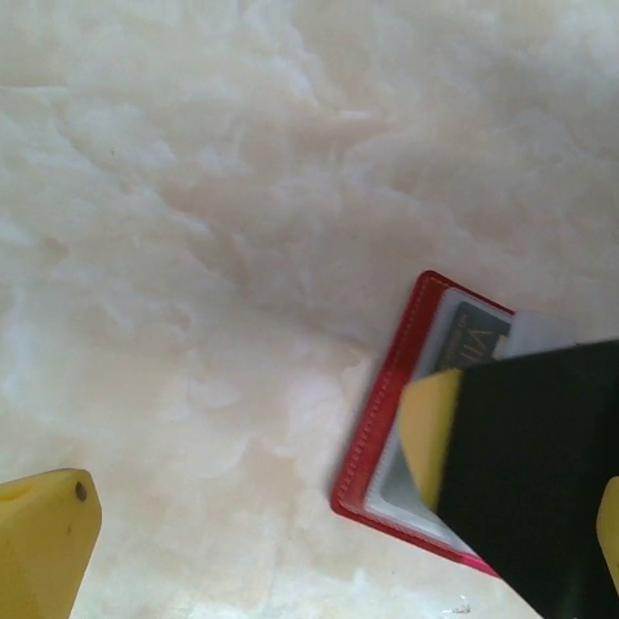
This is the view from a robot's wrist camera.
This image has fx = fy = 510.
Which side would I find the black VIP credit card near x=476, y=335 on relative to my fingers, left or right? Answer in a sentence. To reach the black VIP credit card near x=476, y=335, the hand has to go right.
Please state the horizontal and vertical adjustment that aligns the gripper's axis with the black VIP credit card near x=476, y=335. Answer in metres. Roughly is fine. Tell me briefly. You'd move 0.05 m right and 0.03 m down.
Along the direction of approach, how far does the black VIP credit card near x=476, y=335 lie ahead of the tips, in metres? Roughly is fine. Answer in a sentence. Depth-wise, along the approach, the black VIP credit card near x=476, y=335 lies in front of the fingers by 0.12 m.
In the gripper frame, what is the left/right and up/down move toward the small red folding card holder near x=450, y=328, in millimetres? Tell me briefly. Go 42 mm right and 26 mm down.
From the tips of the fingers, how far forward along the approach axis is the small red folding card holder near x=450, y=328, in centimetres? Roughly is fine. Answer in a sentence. Along the tool axis, the small red folding card holder near x=450, y=328 sits beyond the tool tip by 12 cm.
